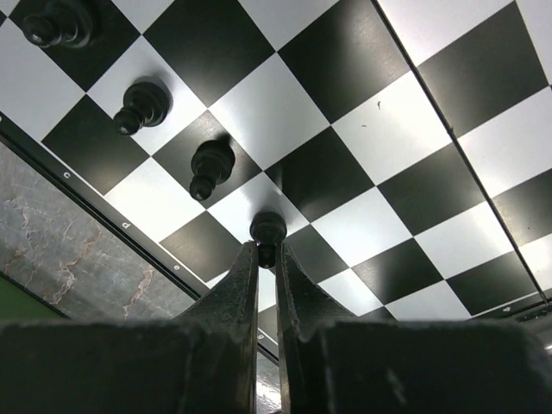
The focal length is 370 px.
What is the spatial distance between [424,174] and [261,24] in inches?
3.17

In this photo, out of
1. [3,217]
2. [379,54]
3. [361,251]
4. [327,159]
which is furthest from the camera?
[3,217]

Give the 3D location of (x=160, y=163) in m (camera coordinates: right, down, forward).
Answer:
(-0.046, -0.017, 0.147)

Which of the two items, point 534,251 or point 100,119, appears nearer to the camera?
point 100,119

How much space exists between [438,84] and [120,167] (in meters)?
0.122

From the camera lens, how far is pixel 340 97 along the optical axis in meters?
0.128

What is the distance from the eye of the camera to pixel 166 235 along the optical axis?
168 millimetres

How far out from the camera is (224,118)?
13.5 cm

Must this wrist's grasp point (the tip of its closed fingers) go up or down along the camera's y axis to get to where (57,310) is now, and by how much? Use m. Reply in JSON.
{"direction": "down", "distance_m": 0.047}

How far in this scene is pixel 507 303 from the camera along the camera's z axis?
0.178 m

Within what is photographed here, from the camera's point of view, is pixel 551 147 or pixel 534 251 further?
pixel 534 251

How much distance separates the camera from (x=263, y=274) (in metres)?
0.178

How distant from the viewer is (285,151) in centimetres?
14.1

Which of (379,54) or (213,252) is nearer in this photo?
(379,54)

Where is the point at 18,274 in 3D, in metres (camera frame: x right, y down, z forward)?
(-0.151, 0.040, 0.214)

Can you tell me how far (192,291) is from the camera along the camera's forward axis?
0.617 feet

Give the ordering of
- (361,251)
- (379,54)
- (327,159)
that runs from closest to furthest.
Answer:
(379,54)
(327,159)
(361,251)

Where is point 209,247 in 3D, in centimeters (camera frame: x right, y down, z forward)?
(-3.1, 1.9, 17.0)

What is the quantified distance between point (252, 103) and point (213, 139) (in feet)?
0.068

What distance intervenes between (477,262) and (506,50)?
9.0 cm

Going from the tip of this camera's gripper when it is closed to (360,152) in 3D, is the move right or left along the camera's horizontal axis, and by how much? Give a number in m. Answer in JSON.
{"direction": "right", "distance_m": 0.035}

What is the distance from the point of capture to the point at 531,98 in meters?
0.124

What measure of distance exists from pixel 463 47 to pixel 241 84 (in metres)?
0.072

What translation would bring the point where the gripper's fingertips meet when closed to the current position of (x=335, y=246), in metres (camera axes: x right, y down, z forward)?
(0.030, -0.001, 0.016)

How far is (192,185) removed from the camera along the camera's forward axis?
0.419 ft

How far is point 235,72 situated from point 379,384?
11.5cm

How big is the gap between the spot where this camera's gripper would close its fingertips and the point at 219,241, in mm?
29
